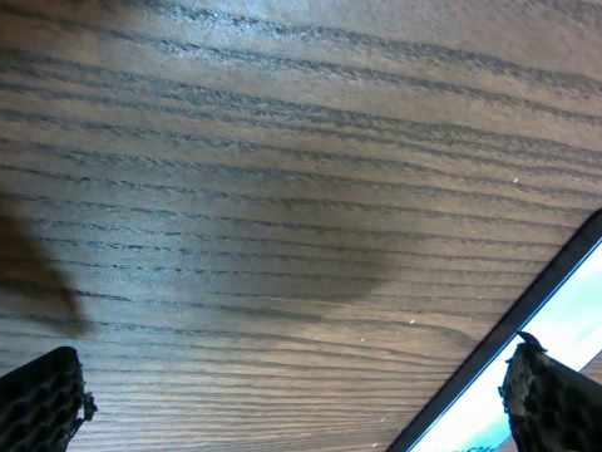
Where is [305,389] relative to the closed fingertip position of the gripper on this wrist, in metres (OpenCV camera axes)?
(0.007, 0.026, 0.054)

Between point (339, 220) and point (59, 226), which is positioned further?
point (339, 220)

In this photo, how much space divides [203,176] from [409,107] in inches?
2.00

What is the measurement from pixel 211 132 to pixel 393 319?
93 millimetres

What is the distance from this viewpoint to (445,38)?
9.1cm

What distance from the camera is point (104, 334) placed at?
0.10 meters

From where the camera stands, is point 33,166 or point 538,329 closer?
point 33,166

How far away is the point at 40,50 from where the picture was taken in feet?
0.21

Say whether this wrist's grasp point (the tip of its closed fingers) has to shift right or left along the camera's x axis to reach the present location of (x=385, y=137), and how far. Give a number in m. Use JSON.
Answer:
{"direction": "right", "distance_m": 0.026}

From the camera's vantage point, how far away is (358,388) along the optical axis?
16.1 cm

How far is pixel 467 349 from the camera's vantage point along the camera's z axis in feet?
0.57

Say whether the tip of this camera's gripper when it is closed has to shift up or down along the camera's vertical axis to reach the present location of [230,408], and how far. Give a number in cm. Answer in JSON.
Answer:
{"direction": "down", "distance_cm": 2.9}

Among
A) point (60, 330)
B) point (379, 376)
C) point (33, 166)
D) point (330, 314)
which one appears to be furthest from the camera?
point (379, 376)

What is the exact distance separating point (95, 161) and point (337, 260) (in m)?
0.07

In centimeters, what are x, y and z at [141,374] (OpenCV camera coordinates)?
(-4.6, 4.3, 11.6)

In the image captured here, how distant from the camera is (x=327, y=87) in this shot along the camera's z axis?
8.7 cm

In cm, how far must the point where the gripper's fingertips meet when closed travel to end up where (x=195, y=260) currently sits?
3.3

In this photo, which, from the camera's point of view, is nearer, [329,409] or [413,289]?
[413,289]

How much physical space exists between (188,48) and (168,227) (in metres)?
0.04

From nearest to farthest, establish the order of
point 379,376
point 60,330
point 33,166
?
point 33,166
point 60,330
point 379,376

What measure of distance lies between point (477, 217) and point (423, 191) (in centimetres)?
2.6

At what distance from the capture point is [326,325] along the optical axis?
0.13 metres

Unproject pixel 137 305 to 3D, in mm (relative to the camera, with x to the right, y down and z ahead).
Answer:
(-42, 20, 102)

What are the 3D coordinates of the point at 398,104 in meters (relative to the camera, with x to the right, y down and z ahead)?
(0.022, -0.028, 0.096)

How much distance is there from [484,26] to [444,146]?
28 millimetres

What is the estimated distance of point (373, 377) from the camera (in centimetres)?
16.0

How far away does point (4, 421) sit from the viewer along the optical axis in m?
0.07
